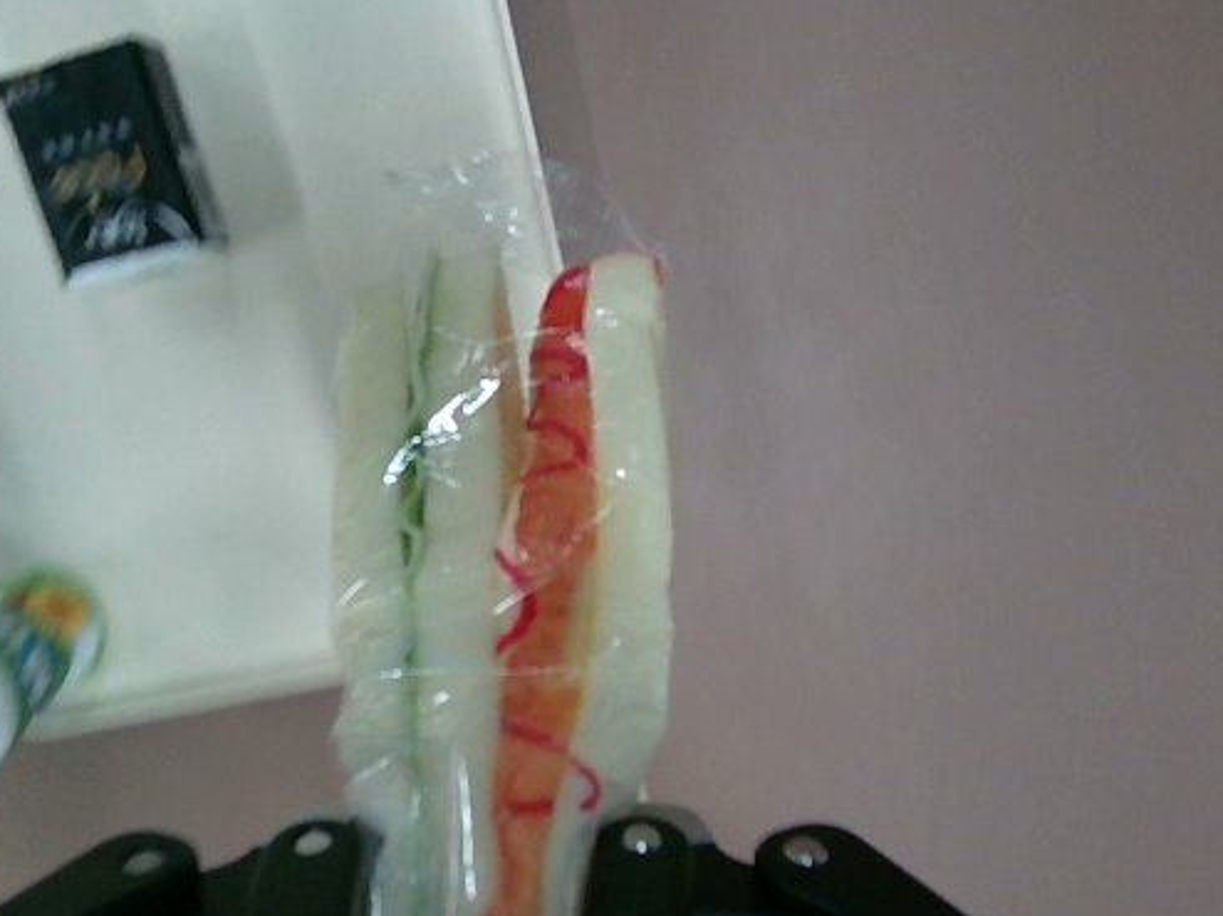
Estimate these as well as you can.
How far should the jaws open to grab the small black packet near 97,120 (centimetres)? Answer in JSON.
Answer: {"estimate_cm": 5.4}
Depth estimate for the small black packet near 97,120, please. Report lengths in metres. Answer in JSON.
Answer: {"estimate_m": 0.319}
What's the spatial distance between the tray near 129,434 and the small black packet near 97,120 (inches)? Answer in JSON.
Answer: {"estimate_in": 4.6}
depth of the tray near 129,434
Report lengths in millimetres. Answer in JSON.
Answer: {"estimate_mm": 365}
